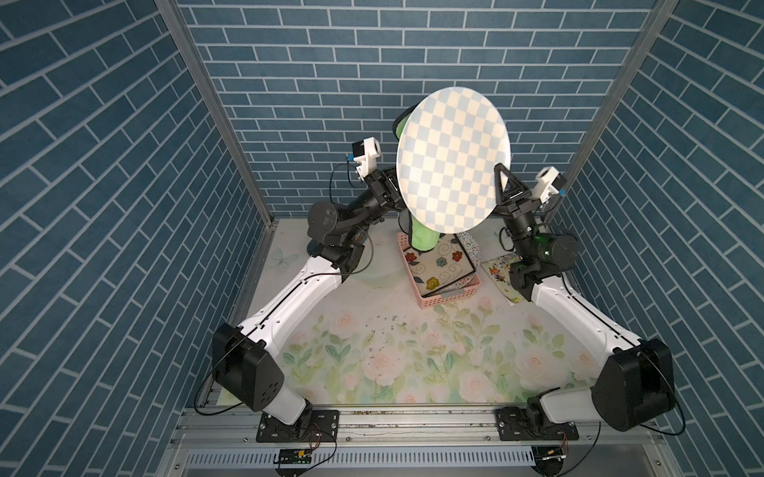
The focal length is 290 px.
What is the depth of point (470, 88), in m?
0.504
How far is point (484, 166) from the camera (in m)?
0.566
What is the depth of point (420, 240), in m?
0.587
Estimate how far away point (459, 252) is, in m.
1.007
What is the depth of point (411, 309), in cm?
97.2
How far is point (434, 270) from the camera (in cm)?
102.3
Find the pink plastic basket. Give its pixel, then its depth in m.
(463, 287), 0.941 m
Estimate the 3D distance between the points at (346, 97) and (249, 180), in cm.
49.2
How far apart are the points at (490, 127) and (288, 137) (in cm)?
71.2
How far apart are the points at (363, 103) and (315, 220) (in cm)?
57.4
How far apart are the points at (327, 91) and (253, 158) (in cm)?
38.5
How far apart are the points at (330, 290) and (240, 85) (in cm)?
71.9
